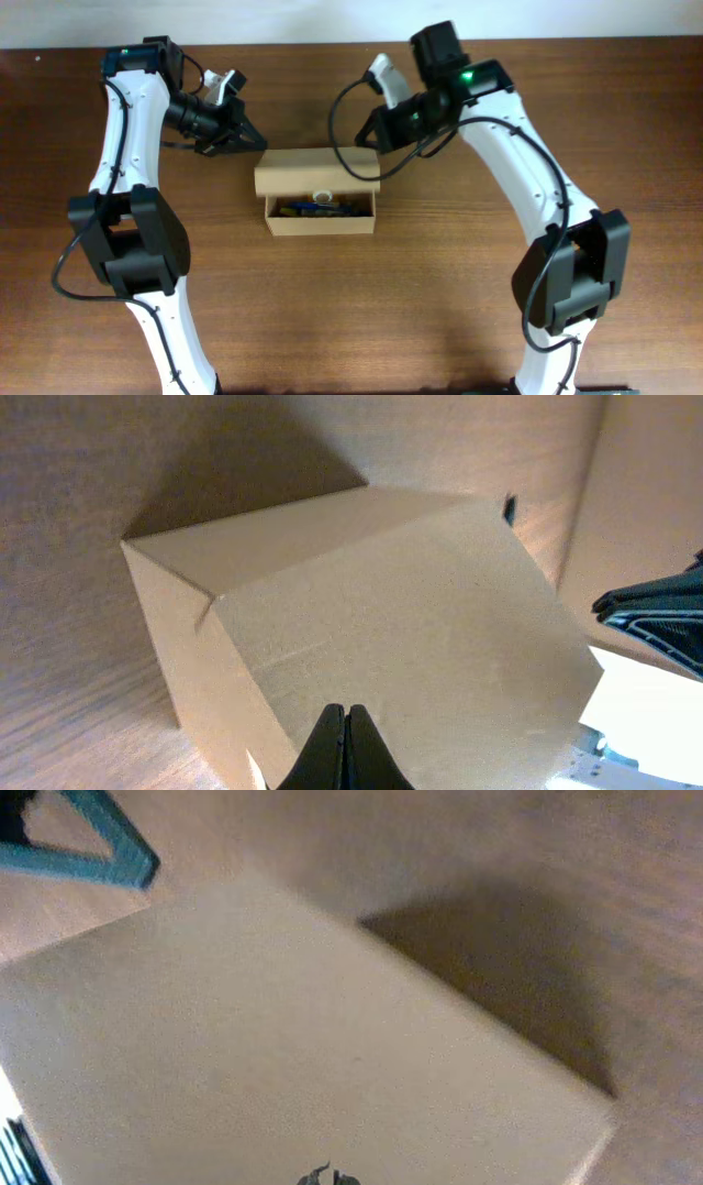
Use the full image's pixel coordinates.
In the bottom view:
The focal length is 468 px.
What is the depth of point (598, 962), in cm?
23.4
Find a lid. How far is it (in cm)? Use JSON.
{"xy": [248, 1043], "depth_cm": 16.8}
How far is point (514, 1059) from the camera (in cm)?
16.0
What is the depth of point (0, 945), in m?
0.63
